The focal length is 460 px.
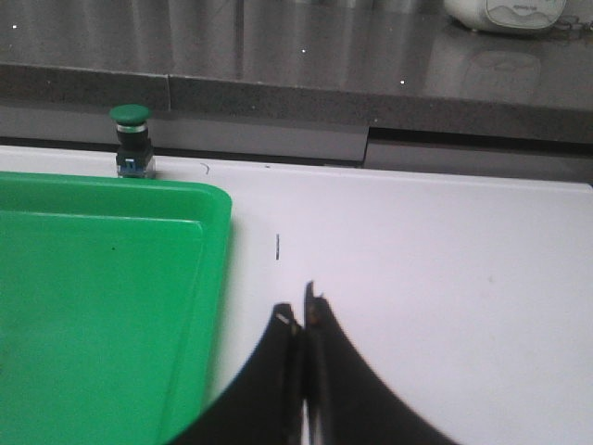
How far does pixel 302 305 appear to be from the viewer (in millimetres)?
342

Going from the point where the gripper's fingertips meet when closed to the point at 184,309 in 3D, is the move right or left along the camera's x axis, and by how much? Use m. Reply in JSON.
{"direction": "left", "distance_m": 0.080}

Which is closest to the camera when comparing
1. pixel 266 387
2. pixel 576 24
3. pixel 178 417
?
pixel 266 387

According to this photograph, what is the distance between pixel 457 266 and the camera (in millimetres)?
399

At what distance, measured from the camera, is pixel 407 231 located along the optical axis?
0.441 m

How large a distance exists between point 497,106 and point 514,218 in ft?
0.416

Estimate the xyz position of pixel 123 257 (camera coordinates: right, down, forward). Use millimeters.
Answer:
(-136, 36, 368)

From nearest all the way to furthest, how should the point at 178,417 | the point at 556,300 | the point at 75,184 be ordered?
the point at 178,417 → the point at 556,300 → the point at 75,184

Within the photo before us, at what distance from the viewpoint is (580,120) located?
1.698 feet

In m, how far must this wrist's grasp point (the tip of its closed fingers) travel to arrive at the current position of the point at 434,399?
0.203

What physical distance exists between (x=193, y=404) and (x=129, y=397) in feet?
0.172

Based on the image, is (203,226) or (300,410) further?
(203,226)

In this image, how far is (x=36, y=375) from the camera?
0.883ft

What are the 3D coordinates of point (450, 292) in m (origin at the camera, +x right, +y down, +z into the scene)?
(0.126, 0.065, 0.369)

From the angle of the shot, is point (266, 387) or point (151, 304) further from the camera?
point (151, 304)

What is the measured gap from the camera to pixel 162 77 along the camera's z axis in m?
0.479

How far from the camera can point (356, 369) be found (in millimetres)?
80

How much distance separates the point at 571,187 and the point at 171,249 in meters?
0.474

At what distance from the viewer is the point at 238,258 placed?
0.383 meters

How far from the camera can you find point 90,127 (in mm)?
514

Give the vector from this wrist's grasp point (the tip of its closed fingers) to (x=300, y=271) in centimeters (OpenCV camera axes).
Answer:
(0.3, 1.7, 25.9)

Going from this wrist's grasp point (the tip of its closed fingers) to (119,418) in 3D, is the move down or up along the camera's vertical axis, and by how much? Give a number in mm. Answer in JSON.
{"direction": "down", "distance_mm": 81}

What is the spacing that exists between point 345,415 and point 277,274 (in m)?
0.304

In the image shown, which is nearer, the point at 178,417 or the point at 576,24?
the point at 178,417

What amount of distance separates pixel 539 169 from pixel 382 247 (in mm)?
282

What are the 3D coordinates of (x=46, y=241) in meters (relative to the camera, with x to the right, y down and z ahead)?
(-0.202, 0.024, 0.376)

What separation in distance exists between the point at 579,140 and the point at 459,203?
171mm
